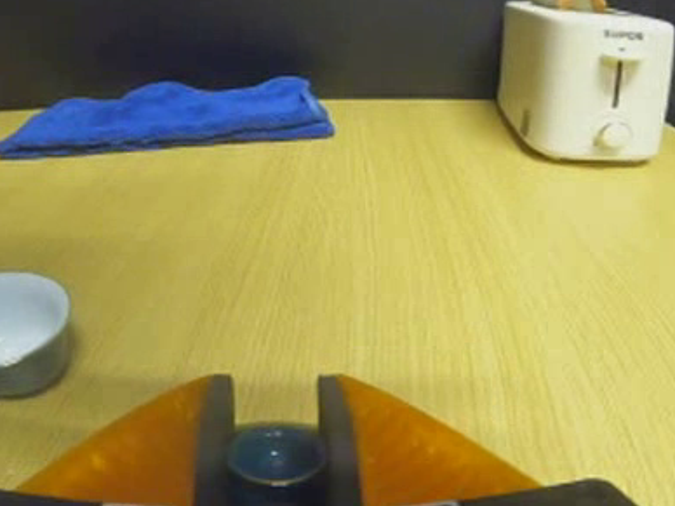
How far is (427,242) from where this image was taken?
366mm

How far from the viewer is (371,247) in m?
0.363

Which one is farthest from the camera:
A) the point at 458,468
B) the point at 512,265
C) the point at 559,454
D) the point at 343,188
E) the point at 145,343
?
the point at 343,188

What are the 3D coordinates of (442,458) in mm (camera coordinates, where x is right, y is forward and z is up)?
(22, 104, -47)

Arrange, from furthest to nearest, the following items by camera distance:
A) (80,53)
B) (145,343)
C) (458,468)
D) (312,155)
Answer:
(80,53) → (312,155) → (145,343) → (458,468)

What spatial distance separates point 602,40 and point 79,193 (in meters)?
0.468

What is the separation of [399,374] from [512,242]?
154 mm

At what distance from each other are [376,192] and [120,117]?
0.316 m

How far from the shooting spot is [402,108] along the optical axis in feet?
2.047

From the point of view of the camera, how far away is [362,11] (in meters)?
0.565

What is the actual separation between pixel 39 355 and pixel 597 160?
47.8cm

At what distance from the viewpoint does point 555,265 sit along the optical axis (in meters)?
0.332

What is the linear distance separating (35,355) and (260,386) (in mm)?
103

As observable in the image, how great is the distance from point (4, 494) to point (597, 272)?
33.2 cm

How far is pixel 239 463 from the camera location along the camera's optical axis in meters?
0.109

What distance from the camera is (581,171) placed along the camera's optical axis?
1.511 feet

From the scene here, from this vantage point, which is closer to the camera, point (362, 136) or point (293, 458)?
point (293, 458)

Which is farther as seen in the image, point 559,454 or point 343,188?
point 343,188

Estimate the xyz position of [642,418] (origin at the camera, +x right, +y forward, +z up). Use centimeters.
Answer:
(14.0, 21.7, -8.9)

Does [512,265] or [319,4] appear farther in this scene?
[319,4]

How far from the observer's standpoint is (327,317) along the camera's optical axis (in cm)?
29.9

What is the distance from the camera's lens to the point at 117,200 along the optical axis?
426mm

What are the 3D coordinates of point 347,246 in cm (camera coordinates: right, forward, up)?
(0.7, 36.6, 0.5)
